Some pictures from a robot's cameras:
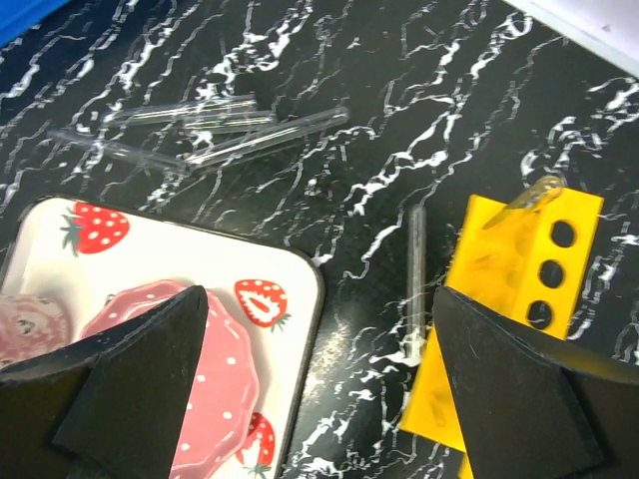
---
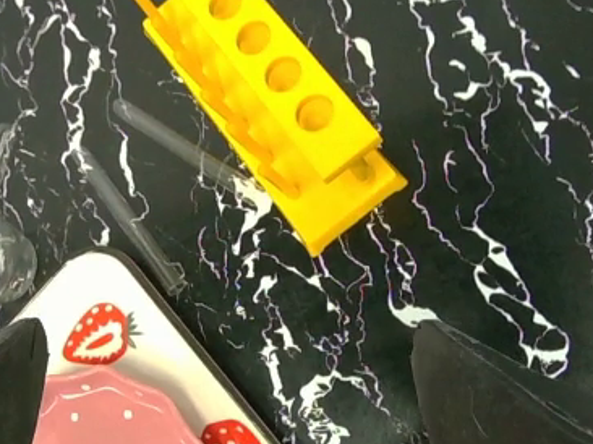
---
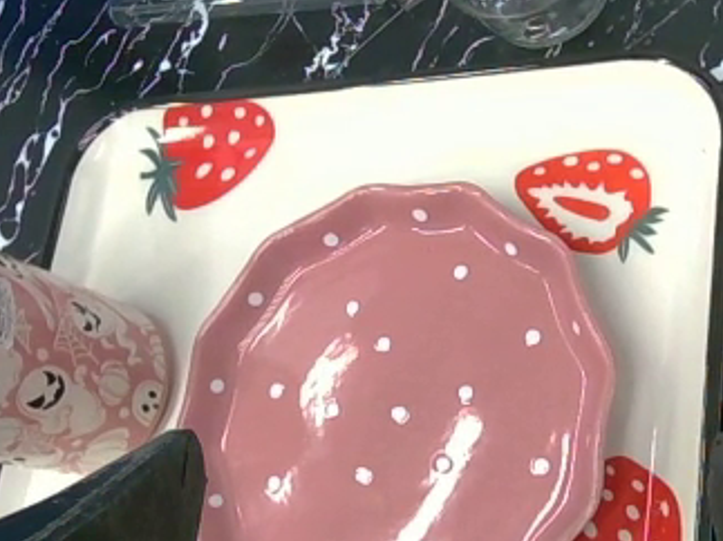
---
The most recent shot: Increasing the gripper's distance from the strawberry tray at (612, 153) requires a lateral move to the left.
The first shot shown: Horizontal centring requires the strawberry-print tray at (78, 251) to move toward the right.
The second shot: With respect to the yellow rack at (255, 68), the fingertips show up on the left side of the frame.
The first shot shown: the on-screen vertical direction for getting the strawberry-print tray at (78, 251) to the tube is up
